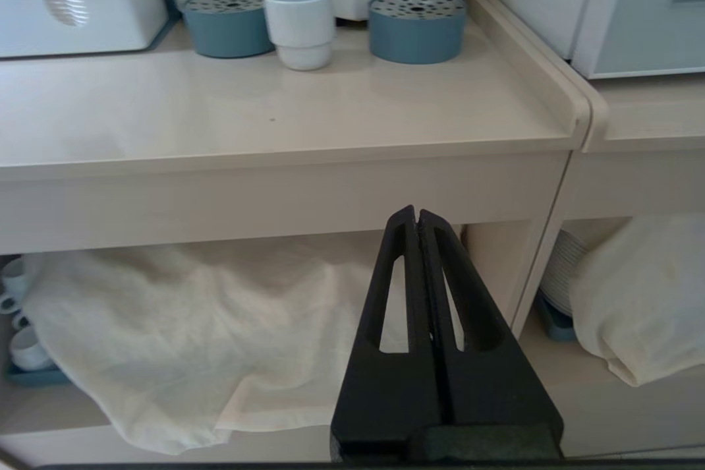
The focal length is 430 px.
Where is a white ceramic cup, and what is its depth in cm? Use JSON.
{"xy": [299, 30], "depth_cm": 45.9}
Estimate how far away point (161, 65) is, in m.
0.503
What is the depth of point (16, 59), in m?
0.521
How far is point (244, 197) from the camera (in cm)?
39.7
